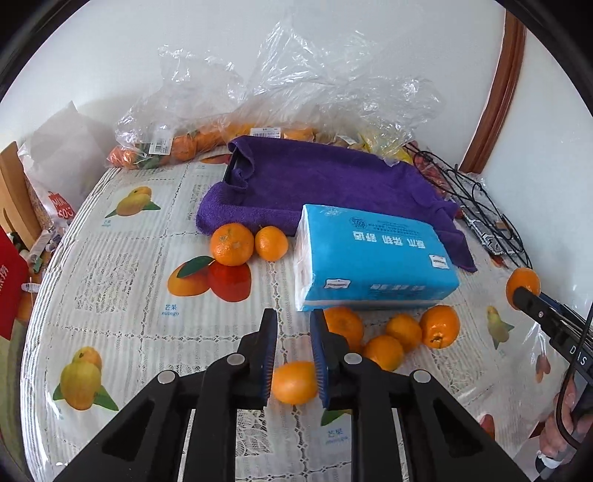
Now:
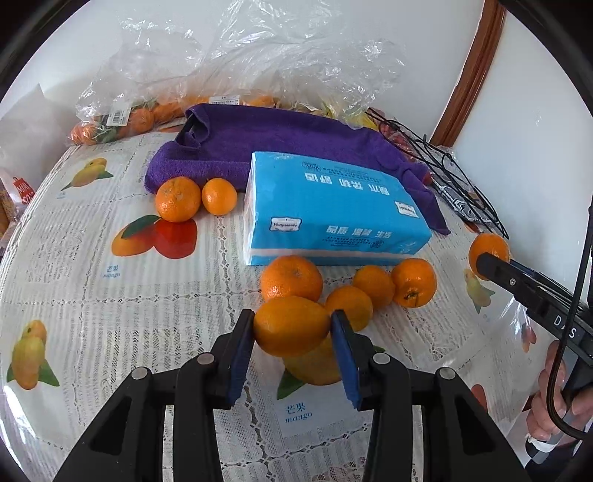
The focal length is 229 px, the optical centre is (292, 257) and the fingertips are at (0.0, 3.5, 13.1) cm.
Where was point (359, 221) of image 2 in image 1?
[398, 278]
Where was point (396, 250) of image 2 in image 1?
[427, 297]
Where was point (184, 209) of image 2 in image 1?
[240, 255]
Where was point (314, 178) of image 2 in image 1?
[361, 237]
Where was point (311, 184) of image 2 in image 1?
[358, 243]
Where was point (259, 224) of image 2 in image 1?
[315, 284]
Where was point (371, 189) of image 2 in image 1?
[409, 243]
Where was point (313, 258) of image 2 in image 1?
[357, 307]
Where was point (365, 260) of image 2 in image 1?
[401, 306]
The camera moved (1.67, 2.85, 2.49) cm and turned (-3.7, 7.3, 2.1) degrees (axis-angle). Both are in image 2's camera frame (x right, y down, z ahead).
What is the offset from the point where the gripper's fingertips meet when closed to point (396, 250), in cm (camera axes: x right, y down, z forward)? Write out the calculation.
Match in image 1: (427, 297)
Lens distortion: too large to triangulate
Depth by eye: about 18.6 cm
Right of the camera: about 9.1 cm
Down from the camera: about -0.6 cm
Offset = (right, down, depth) - fingertips = (9.1, -0.6, 18.6) - (0.0, 3.5, 13.1) = (9.1, -4.1, 5.5) cm
Between the fingers? no
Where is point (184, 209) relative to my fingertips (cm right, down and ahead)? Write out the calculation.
Match in image 1: (240, 255)
Lens distortion: too large to triangulate
Depth by eye: about 17.4 cm
Right of the camera: about -9.1 cm
Down from the camera: about -4.1 cm
Offset = (right, down, depth) - fingertips = (-9.1, -4.1, 17.4) - (0.0, 3.5, 13.1) = (-9.1, -7.6, 4.3) cm
Between the fingers? no
